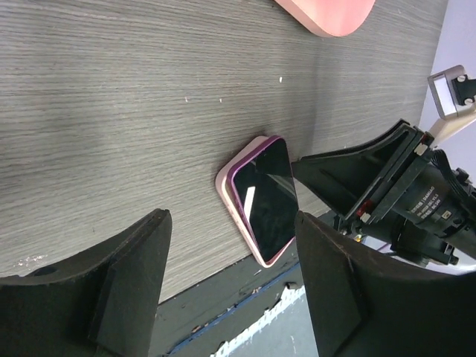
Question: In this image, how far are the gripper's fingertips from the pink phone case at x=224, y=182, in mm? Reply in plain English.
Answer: Estimated at 109 mm.

